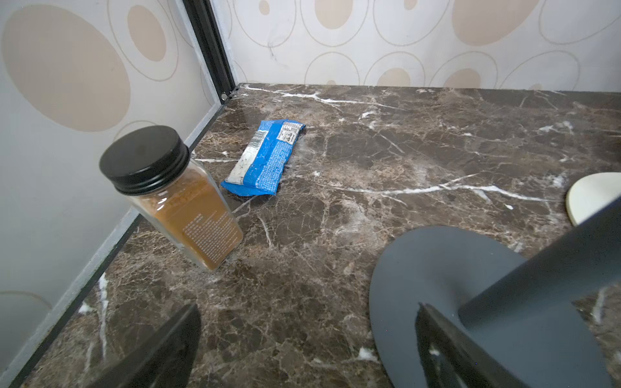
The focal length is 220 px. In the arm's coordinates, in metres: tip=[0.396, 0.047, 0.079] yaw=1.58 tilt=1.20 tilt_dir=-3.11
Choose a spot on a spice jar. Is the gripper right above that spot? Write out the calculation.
Spice jar: at (149, 167)
Spot straight below the gripper: (315, 346)
Gap right in the image: about -0.079 m
Gap up in the image: about 0.058 m
Image right, in the arm's axes = (cos(yaw), sin(yaw)) = (cos(1.58), sin(1.58)) = (-0.009, 1.000)
Image up, in the arm's axes = (-sin(yaw), cos(yaw)) = (-1.000, -0.009)
Move = gap right * image right + gap up * image up = -0.079 * (-0.009, 1.000) + 0.058 * (-1.000, -0.009) = (-0.057, -0.080) m
Goal = tip + move = (0.396, 0.047) + (-0.057, -0.080) = (0.339, -0.033) m
Distance to move = sqrt((-0.057)^2 + (-0.080)^2) = 0.098 m
Lined up (within 0.02 m)? 0.098 >= 0.02, so no
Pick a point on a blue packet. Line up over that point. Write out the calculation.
Blue packet: at (253, 178)
Spot straight below the gripper: (315, 346)
Gap right in the image: about -0.062 m
Gap up in the image: about 0.141 m
Image right, in the arm's axes = (cos(yaw), sin(yaw)) = (cos(1.58), sin(1.58)) = (-0.009, 1.000)
Image up, in the arm's axes = (-sin(yaw), cos(yaw)) = (-1.000, -0.009)
Move = gap right * image right + gap up * image up = -0.062 * (-0.009, 1.000) + 0.141 * (-1.000, -0.009) = (-0.140, -0.063) m
Goal = tip + move = (0.396, 0.047) + (-0.140, -0.063) = (0.256, -0.016) m
Distance to move = sqrt((-0.140)^2 + (-0.063)^2) = 0.154 m
Lined up before the move (within 0.02 m)? 0.154 >= 0.02, so no
